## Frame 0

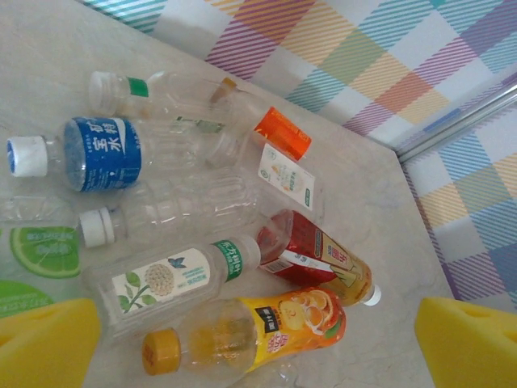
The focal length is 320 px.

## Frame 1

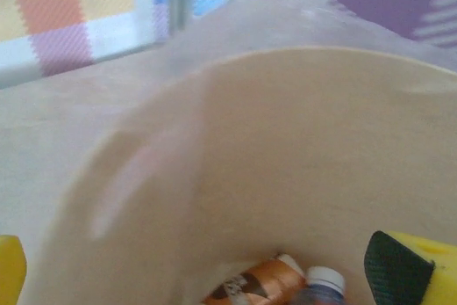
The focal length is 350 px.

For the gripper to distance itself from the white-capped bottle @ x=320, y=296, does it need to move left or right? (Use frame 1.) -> Left
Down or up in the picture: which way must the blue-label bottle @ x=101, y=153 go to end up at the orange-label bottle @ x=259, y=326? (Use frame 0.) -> Down
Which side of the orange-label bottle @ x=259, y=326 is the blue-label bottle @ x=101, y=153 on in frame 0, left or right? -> Left
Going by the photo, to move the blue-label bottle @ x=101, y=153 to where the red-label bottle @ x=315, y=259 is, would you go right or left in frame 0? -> Right
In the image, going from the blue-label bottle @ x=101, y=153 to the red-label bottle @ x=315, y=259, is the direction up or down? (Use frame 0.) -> Down
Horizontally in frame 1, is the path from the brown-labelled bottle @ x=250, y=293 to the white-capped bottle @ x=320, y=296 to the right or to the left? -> Right
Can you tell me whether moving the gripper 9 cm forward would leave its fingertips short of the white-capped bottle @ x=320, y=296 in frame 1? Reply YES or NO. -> YES
